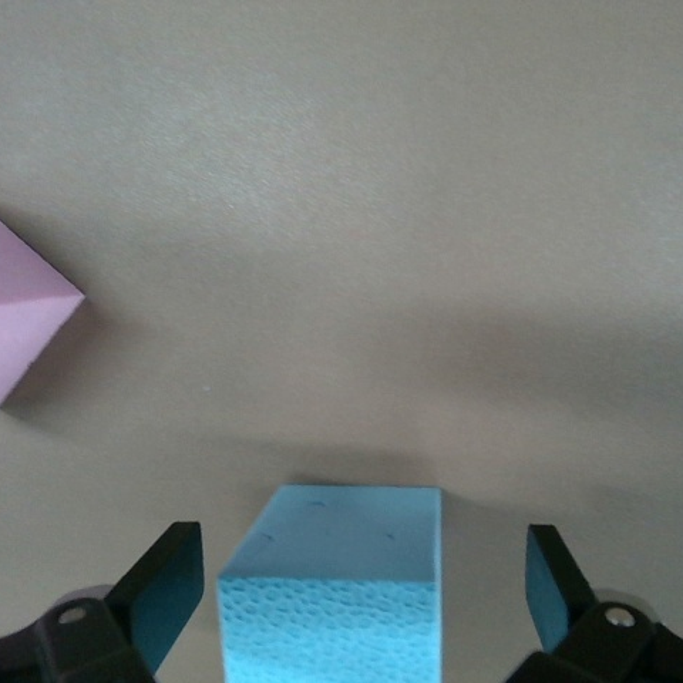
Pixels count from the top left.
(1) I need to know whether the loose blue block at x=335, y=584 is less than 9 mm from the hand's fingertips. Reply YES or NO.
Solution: NO
